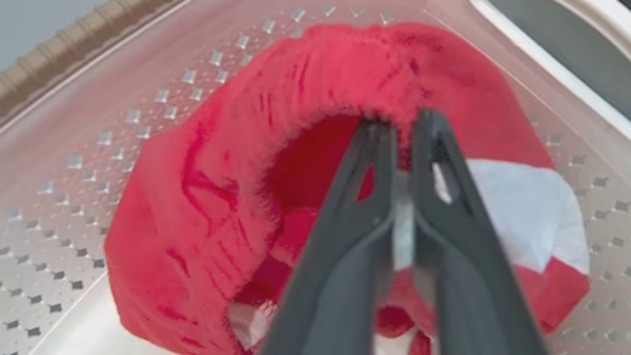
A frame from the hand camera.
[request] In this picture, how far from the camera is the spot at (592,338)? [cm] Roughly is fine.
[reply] Its depth is about 26 cm.
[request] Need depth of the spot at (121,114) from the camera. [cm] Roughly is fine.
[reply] It's about 22 cm away.
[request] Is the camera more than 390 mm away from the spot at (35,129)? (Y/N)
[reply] N.
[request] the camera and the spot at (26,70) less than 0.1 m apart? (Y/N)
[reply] N.
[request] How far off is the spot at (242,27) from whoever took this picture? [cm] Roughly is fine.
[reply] Roughly 23 cm from the viewpoint.
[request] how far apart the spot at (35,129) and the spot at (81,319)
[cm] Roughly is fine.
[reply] Just about 13 cm.
